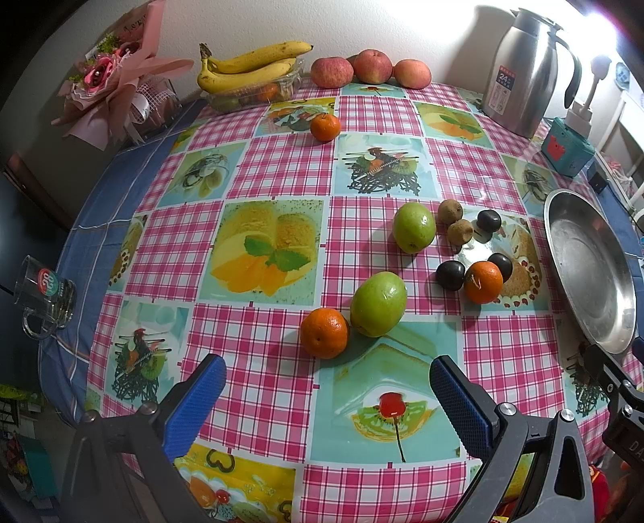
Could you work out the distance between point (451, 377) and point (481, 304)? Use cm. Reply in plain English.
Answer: The 3D distance between point (451, 377) and point (481, 304) comes to 14.3 centimetres.
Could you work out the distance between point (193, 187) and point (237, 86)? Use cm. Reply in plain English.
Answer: The 3D distance between point (193, 187) and point (237, 86) comes to 21.2 centimetres.
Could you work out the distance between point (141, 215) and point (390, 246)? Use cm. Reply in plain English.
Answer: The 3D distance between point (141, 215) and point (390, 246) comes to 33.8 centimetres.
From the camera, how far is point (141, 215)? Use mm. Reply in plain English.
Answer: The range from the camera to point (141, 215) is 275 millimetres.
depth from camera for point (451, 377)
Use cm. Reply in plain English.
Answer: From where the picture was taken, point (451, 377) is about 8.4 centimetres away.
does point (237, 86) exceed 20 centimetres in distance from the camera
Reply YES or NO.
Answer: YES.
